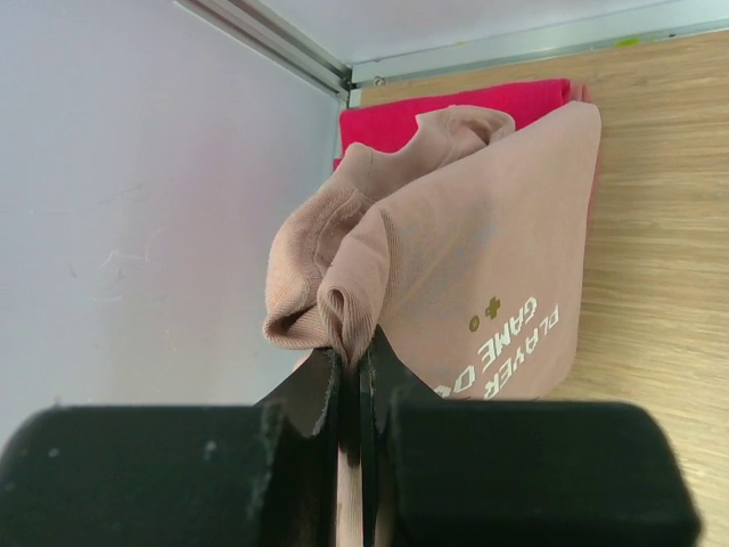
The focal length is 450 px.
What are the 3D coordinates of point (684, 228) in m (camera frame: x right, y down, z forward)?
(0.235, -0.035, 0.327)

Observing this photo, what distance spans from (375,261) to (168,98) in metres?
0.336

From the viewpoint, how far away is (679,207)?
12.97 inches

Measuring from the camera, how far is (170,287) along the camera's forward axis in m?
0.397

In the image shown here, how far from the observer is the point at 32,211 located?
30.6 centimetres

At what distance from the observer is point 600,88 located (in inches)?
14.29

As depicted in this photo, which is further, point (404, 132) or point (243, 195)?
point (243, 195)

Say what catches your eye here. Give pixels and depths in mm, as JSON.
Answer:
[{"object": "magenta t-shirt", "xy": [390, 128], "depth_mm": 417}, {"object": "pale pink t-shirt", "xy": [478, 239], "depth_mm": 169}]

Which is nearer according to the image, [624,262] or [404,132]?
[624,262]

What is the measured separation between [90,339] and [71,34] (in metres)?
0.223

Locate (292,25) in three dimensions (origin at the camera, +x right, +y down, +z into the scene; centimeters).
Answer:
(-7.5, -25.6, 45.4)

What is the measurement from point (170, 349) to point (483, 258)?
1.078 feet

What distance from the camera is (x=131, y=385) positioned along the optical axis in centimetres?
37.7

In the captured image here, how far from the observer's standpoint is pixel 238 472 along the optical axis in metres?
0.031

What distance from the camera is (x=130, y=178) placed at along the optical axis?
35.9 cm

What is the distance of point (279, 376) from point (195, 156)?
0.847ft

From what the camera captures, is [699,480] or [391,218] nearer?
[391,218]

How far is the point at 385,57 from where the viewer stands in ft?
1.641
